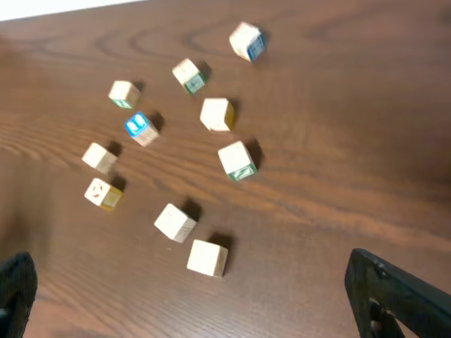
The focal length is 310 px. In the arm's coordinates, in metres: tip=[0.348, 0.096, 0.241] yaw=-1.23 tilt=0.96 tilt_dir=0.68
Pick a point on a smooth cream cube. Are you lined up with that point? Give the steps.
Smooth cream cube: at (208, 255)
Where the gripper would land, going straight down: (298, 304)
Offset right in the image ≈ -0.078 m
Offset up in the image ≈ 0.046 m
Image right, in the arm's axes = (cos(yaw), sin(yaw)) = (cos(-1.23), sin(-1.23)) = (0.334, -0.942)
Image up, in the arm's axes = (-sin(yaw), cos(yaw)) = (0.942, 0.334)
Move = offset right * image right + offset up * image up = -0.078 * (0.334, -0.942) + 0.046 * (0.942, 0.334) = (0.017, 0.089) m
New position = tip + move = (0.348, 0.096) + (0.017, 0.089) = (0.365, 0.185) m
Distance to move = sqrt(0.017^2 + 0.089^2) = 0.091 m
Lined up (within 0.02 m)? 0.091 >= 0.02, so no
